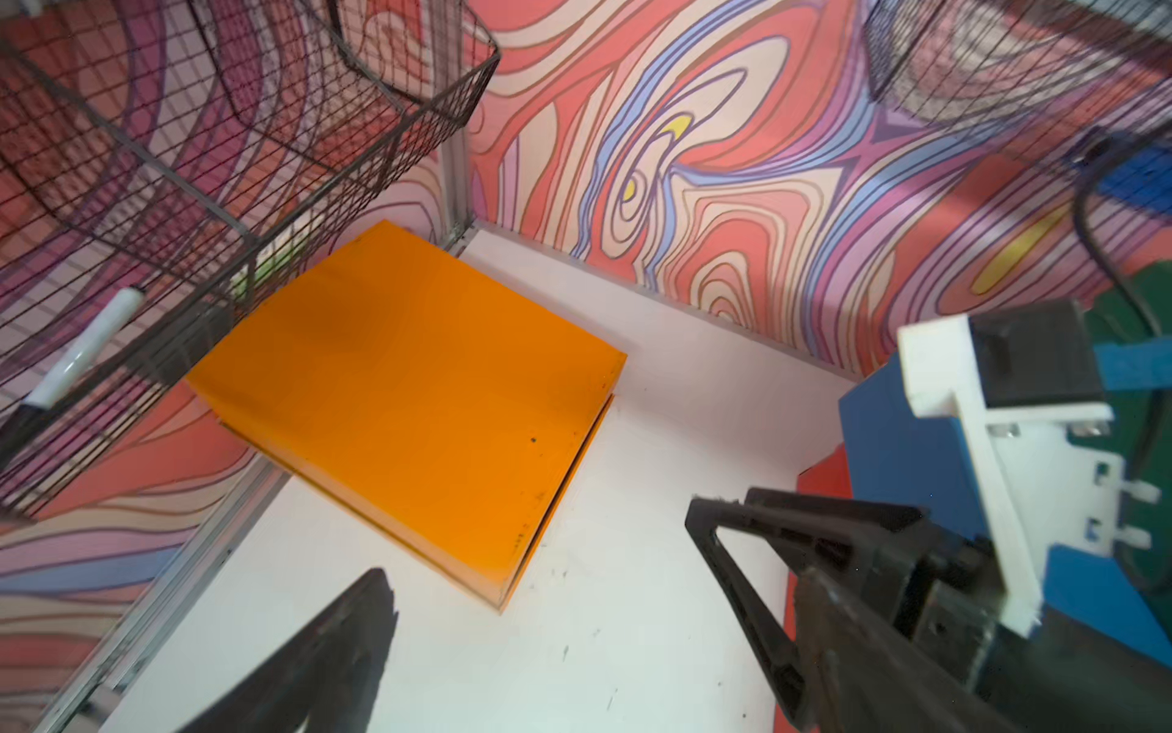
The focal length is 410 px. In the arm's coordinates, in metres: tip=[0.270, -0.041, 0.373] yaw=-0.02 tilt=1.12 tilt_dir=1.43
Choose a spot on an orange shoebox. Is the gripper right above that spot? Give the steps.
Orange shoebox: pixel (412, 385)
Where the gripper would land: (496, 661)
Offset right in the picture ≈ -0.107 m
Offset up in the picture ≈ 0.195 m
Picture right, in the arm's axes = (cos(yaw), sin(yaw)) = (cos(-0.02), sin(-0.02)) = (1.000, -0.020)
Picture up, in the arm's axes = (-sin(yaw), cos(yaw)) = (0.020, 1.000)
Move = offset right × picture right + offset up × picture up = -0.107 × (1.000, -0.020) + 0.195 × (0.020, 1.000) = (-0.103, 0.197) m
Goal = tip + move = (0.270, -0.041) + (-0.103, 0.197) = (0.167, 0.156) m
Length of the move = √((-0.103)² + 0.197²) = 0.222 m
Lined up (within 0.02 m)? 0.222 ≥ 0.02, so no
